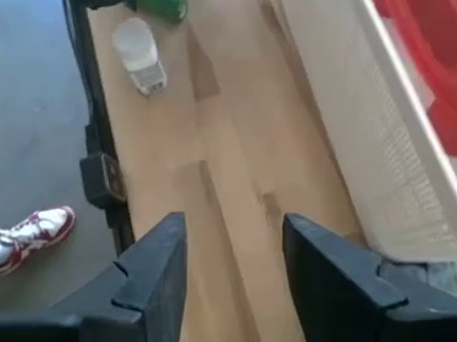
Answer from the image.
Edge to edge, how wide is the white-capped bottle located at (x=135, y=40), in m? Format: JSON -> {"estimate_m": 0.035}
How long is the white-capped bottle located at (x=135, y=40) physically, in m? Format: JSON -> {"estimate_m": 0.079}
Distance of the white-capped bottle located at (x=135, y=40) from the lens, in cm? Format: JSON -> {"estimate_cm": 39.9}
